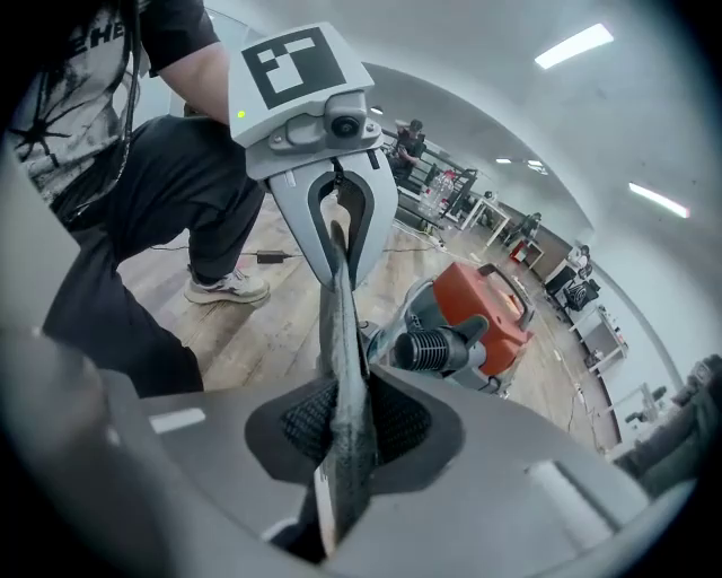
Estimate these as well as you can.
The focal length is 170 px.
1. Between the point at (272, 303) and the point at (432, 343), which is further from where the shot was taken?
That's the point at (272, 303).
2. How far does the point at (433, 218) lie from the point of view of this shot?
Approximately 183.1 centimeters.
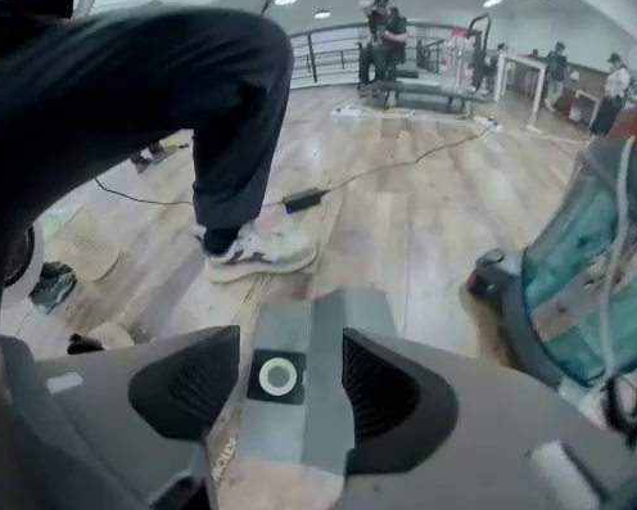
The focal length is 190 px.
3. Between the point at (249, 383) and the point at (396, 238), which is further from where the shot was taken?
That's the point at (396, 238).
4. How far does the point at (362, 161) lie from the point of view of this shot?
Approximately 81.5 centimeters.
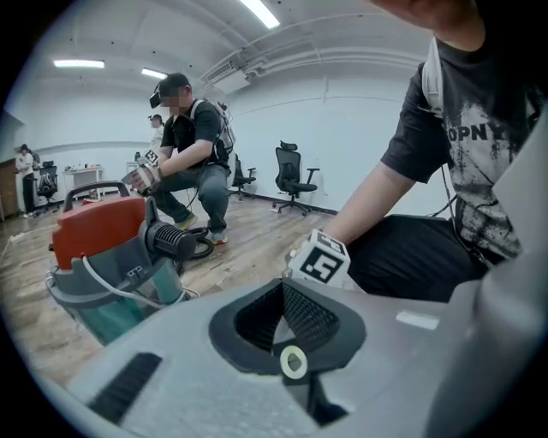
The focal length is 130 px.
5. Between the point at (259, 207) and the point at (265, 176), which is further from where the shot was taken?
That's the point at (265, 176).
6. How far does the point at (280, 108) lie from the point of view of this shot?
Approximately 235.5 centimeters.
